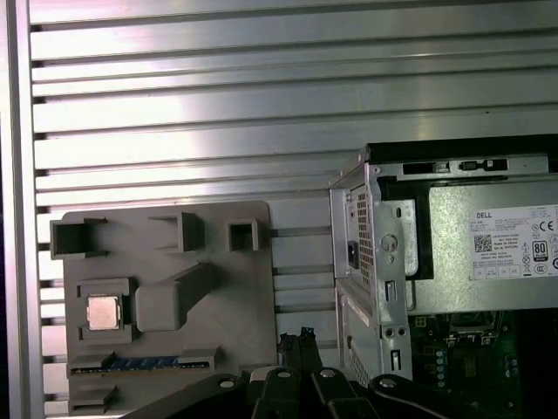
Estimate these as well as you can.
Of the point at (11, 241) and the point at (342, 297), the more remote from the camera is the point at (11, 241).
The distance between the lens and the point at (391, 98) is thirty-seven centimetres.
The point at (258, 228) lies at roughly thirty-three centimetres from the camera.
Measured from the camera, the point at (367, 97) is thirty-seven centimetres away.
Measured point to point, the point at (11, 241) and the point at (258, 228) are twenty-seven centimetres apart.
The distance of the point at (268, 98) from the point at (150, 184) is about sixteen centimetres.
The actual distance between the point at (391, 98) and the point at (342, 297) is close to twenty-two centimetres.
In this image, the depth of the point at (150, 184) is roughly thirty-seven centimetres.
